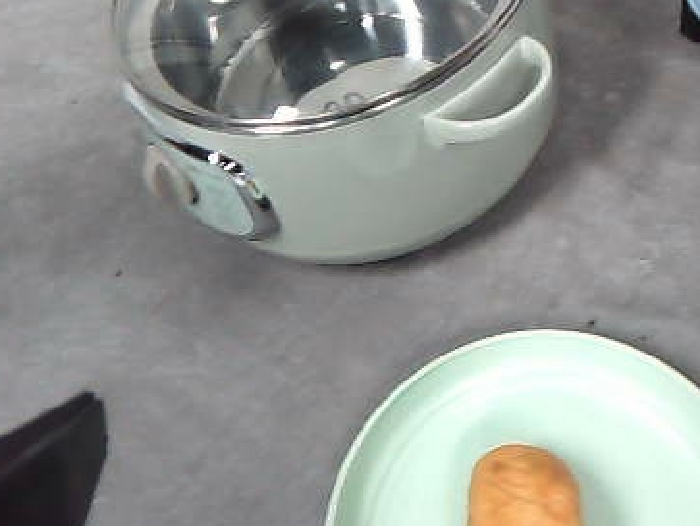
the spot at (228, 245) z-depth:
22.2 inches
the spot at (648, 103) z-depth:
21.2 inches
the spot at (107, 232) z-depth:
23.4 inches
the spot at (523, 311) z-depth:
19.0 inches
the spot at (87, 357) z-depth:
21.4 inches
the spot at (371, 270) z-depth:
20.6 inches
